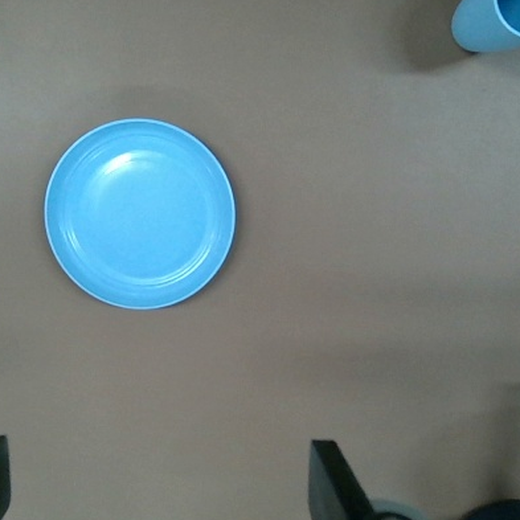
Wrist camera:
The blue plate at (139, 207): nearer than 30 centimeters to the end effector's fingertips? (Y/N) -> N.
